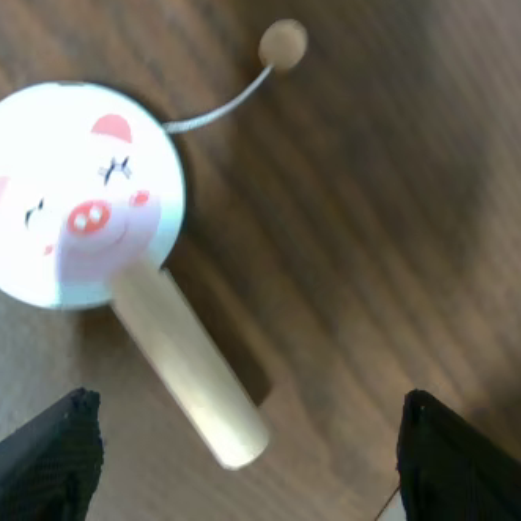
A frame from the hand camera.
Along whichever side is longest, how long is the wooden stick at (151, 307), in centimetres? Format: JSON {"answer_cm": 5.8}
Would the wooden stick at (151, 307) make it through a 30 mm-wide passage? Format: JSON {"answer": true}
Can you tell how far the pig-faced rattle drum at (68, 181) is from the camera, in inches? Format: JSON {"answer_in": 4.5}
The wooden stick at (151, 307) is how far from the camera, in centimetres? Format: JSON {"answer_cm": 12.3}
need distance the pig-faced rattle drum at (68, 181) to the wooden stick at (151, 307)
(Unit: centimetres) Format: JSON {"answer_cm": 3.5}
